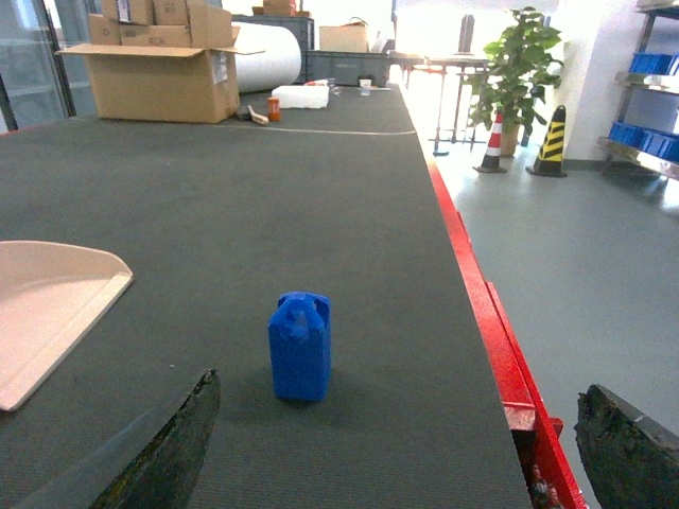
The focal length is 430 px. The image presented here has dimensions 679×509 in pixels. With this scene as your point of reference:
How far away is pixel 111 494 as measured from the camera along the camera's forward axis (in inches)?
3.00

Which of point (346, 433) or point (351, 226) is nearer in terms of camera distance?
point (346, 433)

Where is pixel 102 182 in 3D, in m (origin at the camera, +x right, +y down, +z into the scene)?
(-0.536, -0.175, 0.913)

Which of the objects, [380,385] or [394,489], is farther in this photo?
[380,385]

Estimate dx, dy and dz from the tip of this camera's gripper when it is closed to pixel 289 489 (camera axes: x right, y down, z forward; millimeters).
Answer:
(-51, 137, 195)

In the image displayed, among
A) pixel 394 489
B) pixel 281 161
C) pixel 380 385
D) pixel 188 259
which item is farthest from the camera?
pixel 281 161

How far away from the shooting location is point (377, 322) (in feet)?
1.563

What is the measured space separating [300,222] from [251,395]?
1.659 feet

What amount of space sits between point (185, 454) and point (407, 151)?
1219 mm

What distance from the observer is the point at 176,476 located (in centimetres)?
6.7

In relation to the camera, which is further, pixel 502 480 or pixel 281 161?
pixel 281 161

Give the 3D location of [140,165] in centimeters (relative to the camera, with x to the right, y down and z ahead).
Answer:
(-51.3, -24.0, 103.6)

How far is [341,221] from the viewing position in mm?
760

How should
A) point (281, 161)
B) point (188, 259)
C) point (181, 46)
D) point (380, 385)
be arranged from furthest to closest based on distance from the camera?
point (181, 46) → point (281, 161) → point (188, 259) → point (380, 385)

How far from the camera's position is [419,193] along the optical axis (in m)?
0.902

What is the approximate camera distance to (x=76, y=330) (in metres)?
0.445

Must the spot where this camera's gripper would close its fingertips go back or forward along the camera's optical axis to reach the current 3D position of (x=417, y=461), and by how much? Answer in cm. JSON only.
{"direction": "forward", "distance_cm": 21.5}

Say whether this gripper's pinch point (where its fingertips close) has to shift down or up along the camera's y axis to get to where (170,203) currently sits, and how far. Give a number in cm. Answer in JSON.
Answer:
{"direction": "up", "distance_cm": 14.0}

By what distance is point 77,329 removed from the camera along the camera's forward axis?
447 millimetres

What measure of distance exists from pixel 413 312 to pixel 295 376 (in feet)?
0.644

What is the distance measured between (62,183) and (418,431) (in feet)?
3.031

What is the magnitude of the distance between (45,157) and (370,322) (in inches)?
41.97

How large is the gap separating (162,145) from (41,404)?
1.014 m

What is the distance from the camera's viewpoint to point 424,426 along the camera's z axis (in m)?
0.345

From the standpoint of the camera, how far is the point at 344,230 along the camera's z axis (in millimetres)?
725

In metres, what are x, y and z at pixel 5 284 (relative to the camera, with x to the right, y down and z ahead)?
(-0.410, 0.026, 0.500)

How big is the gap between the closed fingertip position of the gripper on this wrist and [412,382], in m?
0.306
